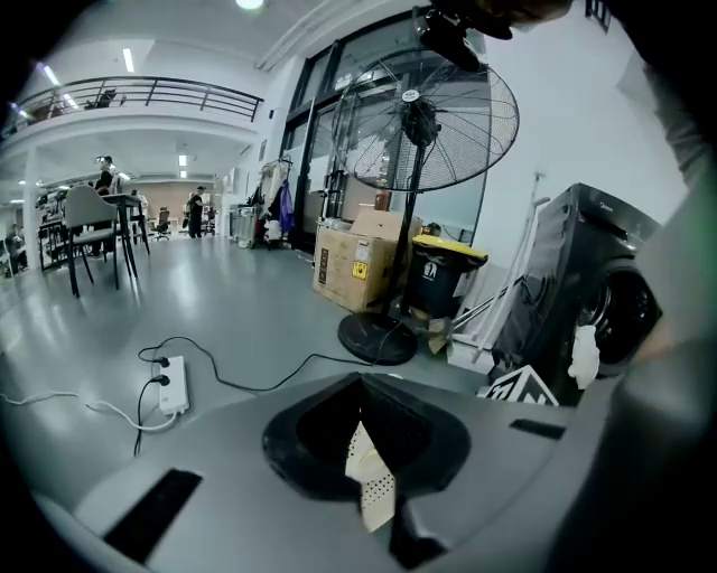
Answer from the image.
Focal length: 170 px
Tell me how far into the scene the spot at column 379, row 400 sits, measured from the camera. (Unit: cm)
8.7cm
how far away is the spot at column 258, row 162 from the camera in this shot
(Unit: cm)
305.8cm
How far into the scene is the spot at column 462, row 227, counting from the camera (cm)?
134.5cm
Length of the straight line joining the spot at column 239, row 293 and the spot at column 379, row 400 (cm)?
125.5cm
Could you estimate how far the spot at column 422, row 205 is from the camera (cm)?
153.3cm
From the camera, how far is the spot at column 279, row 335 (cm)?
73.7cm
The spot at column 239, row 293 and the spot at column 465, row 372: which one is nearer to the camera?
the spot at column 465, row 372
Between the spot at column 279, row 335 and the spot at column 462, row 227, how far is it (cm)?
164.4cm
